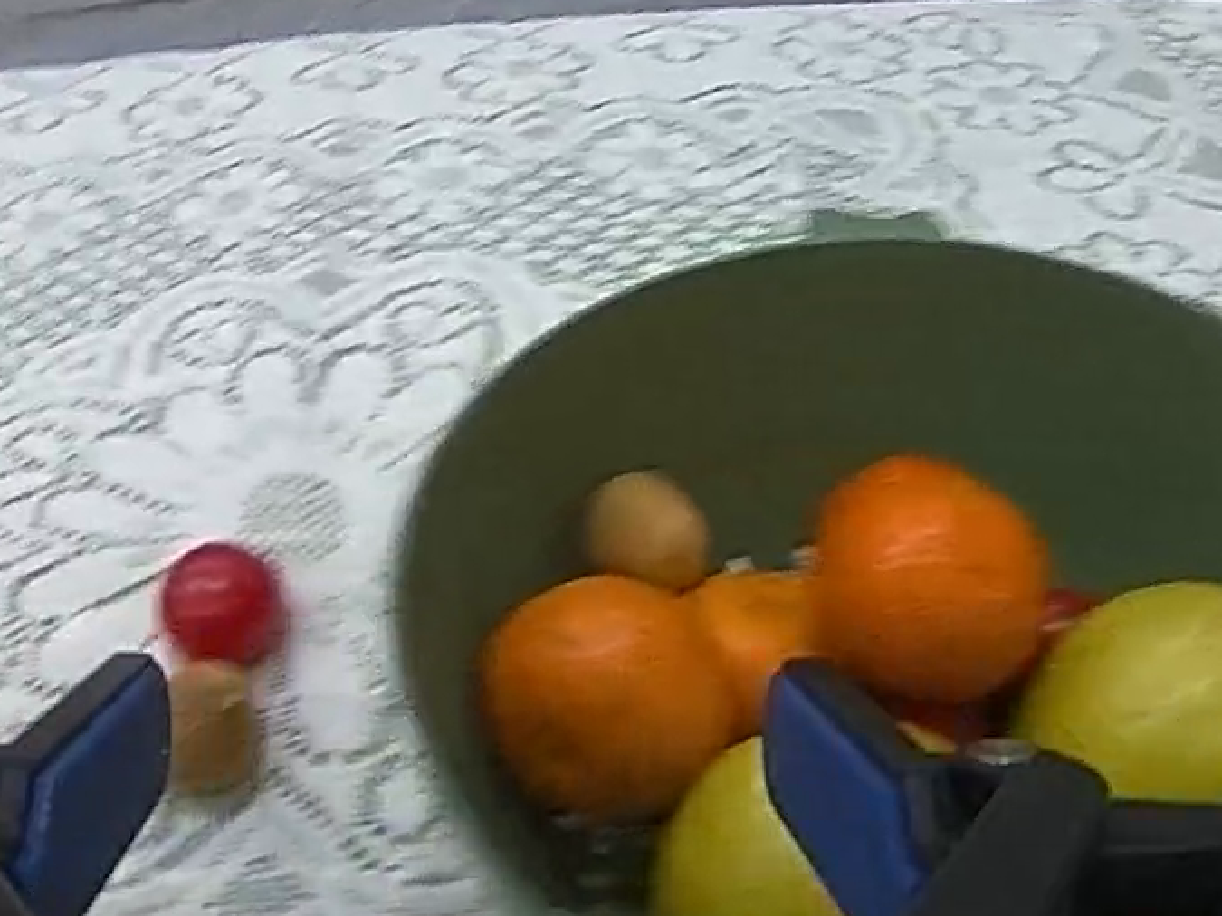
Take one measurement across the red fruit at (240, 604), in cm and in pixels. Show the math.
Physical span ≈ 3.0 cm
Endpoints: (159, 594), (285, 610)
Span in the image = √((285 − 159)² + (610 − 594)²) = 127 px
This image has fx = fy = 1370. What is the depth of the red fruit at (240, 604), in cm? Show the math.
Depth = focal length × physical span / span in the image = 1370 × 3.0 / 127 = 32.4 cm
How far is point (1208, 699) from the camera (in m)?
0.210
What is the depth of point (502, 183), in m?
0.492
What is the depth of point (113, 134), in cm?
55.3
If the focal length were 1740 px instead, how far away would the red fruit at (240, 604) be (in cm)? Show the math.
Depth = focal length × physical span / span in the image = 1740 × 3.0 / 127 = 41.1 cm
